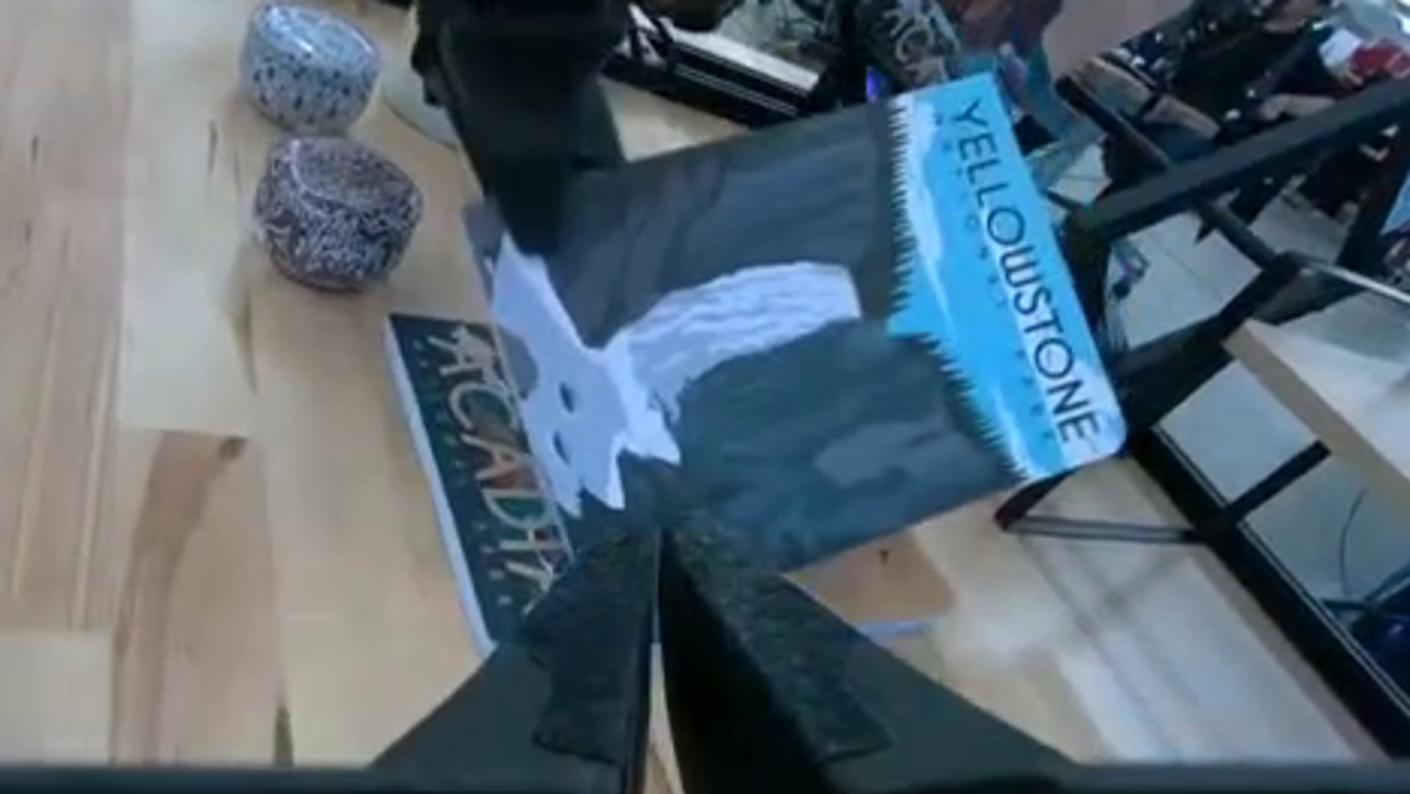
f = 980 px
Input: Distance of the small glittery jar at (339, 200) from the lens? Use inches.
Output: It's roughly 14.3in from the lens.
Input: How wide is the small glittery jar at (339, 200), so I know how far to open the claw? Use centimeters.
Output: I'd estimate 5.9cm.
